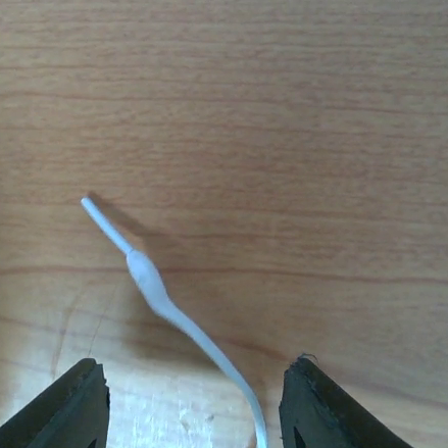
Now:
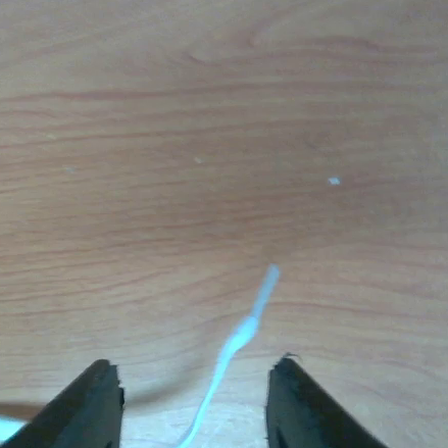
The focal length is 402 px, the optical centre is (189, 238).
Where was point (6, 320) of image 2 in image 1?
out of view
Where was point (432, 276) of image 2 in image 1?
out of view
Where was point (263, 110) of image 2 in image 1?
out of view
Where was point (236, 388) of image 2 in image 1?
out of view
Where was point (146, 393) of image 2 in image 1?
out of view
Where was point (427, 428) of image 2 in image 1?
out of view
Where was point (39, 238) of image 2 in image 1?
out of view
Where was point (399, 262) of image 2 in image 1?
out of view
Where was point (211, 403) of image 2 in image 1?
out of view
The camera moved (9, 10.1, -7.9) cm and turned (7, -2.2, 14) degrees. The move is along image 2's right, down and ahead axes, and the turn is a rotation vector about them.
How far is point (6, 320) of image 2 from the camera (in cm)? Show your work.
Same point in image 1: out of view, so can't triangulate
Depth ≈ 18.7 cm
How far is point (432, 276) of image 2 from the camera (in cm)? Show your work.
Same point in image 1: out of view, so can't triangulate
Depth ≈ 16.3 cm
